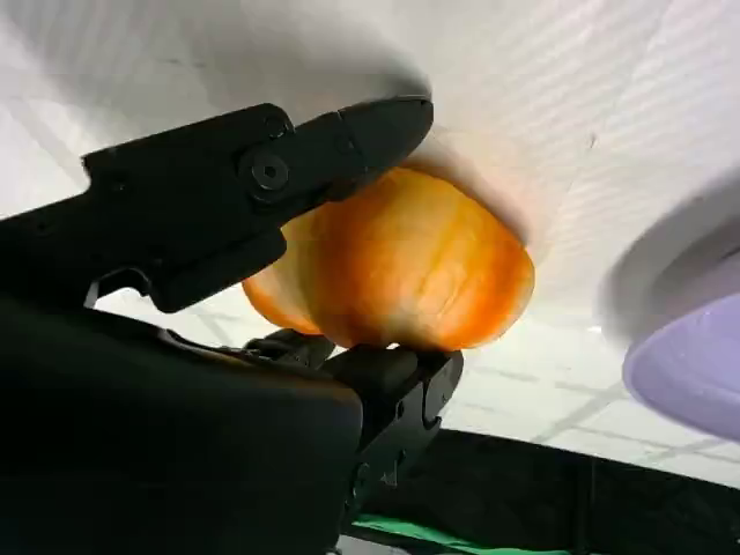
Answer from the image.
point (633, 168) depth:
119 mm
more distant of point (486, 505) / the bread @ (399, 266):
point (486, 505)
lens-to-point (498, 354) distance:
257 mm
3D distance between the bread @ (399, 266) and point (633, 168):
68 mm
closer to camera (point (387, 73) vs point (209, 153)):
point (209, 153)
